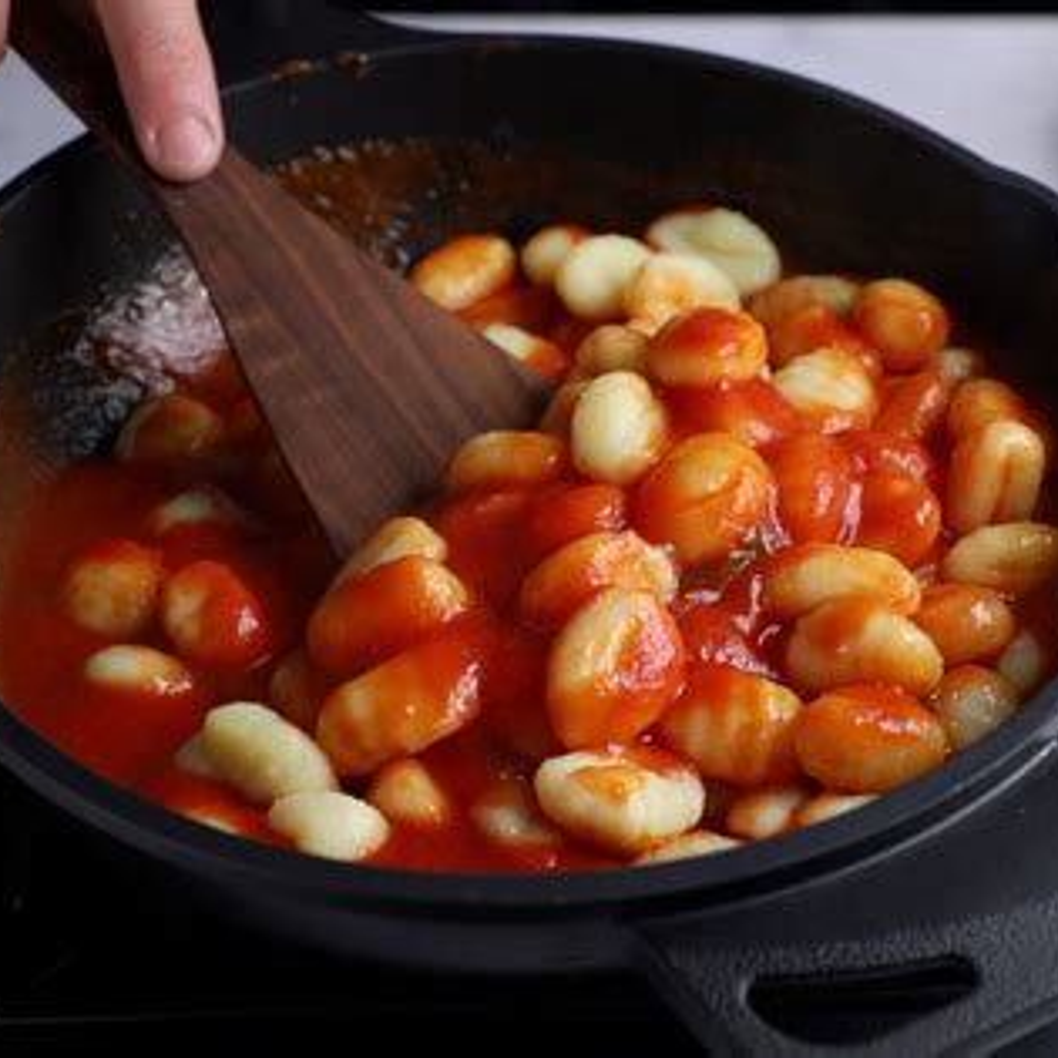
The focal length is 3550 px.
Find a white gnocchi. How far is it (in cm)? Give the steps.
Location: (619, 797)
Edge pixels: (535, 787), (703, 807)
Apparent size = sqrt((703 - 535)^2 + (807 - 787)^2) = 169 px
True size ≈ 3.6 cm
Distance from the camera = focal length * true size / apparent size = 3550 * 3.6 / 169 = 75.6 cm
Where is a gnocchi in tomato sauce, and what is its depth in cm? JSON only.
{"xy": [572, 572], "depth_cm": 78.0}
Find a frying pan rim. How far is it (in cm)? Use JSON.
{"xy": [518, 891], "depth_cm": 68.2}
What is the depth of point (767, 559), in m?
0.808
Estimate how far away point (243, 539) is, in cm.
85.1
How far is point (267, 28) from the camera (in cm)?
90.6
